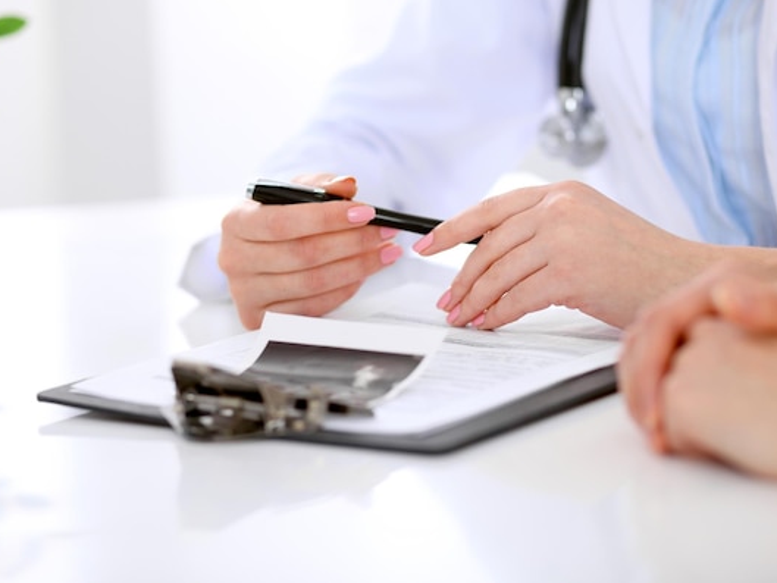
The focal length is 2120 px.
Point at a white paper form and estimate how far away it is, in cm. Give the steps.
Position in the image: (439, 381)
Edge pixels: (78, 385), (616, 350)
Size in the image = sqrt((616 - 78)**2 + (385 - 350)**2) = 539 px
Real size ~ 27.3 cm
Depth = focal length * real size / size in the image = 2120 * 27.3 / 539 = 107.4 cm
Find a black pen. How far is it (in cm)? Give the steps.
Position in the image: (320, 194)
Edge pixels: (250, 185), (479, 238)
Size in the image = sqrt((479 - 250)**2 + (238 - 185)**2) = 235 px
Real size ~ 13.7 cm
Depth = focal length * real size / size in the image = 2120 * 13.7 / 235 = 123.6 cm
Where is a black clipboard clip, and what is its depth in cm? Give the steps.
Position in the image: (250, 404)
Edge pixels: (175, 400), (370, 411)
Size in the image = sqrt((370 - 175)**2 + (411 - 400)**2) = 195 px
Real size ~ 9.1 cm
Depth = focal length * real size / size in the image = 2120 * 9.1 / 195 = 98.9 cm
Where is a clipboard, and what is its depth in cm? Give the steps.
Position in the image: (394, 441)
Edge pixels: (41, 401), (614, 388)
Size in the image = sqrt((614 - 41)**2 + (401 - 388)**2) = 573 px
Real size ~ 27.1 cm
Depth = focal length * real size / size in the image = 2120 * 27.1 / 573 = 100.3 cm
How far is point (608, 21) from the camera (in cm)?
149.1
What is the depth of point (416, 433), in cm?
96.9
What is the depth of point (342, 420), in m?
0.99
